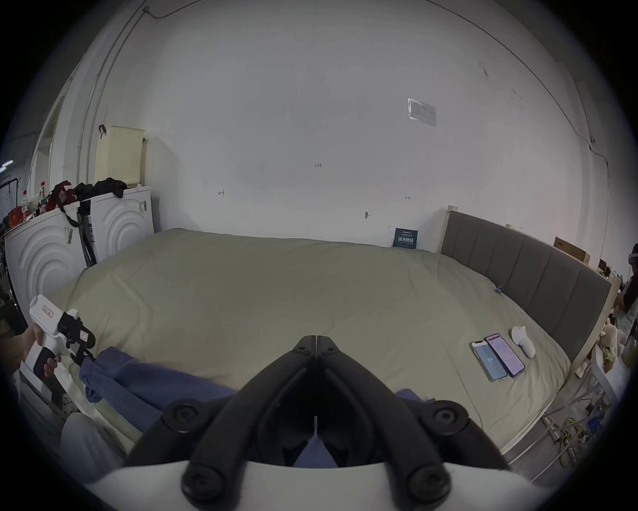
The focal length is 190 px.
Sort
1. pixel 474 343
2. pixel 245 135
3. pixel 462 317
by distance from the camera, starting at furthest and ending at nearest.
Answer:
1. pixel 245 135
2. pixel 462 317
3. pixel 474 343

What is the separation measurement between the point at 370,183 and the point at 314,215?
0.41 metres

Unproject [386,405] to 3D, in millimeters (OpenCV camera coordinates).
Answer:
(23, 50, 48)

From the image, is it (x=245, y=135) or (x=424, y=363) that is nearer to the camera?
(x=424, y=363)

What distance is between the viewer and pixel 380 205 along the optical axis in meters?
1.16

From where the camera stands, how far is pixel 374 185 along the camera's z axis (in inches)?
43.81

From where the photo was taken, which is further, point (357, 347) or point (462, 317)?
point (462, 317)

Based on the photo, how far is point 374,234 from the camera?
1220 millimetres

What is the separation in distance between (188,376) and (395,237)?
1292 mm

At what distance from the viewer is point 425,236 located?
1.22 m

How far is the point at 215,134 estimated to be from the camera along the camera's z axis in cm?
98.2

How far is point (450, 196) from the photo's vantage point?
111.4cm

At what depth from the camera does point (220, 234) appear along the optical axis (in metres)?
1.08

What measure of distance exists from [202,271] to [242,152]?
2.744ft

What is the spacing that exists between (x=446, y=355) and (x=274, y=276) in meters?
0.59

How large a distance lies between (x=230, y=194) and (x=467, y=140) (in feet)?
5.84

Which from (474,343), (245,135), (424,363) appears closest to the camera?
(424,363)

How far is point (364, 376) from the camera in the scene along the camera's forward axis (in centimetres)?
6.6

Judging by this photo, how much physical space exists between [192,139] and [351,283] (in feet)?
4.64

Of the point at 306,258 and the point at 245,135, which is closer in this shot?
the point at 306,258

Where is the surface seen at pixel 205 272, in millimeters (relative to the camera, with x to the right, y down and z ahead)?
(-418, 63, 616)

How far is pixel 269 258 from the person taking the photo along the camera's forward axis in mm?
804

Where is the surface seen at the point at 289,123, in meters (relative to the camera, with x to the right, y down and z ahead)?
(-0.181, -0.816, 0.978)
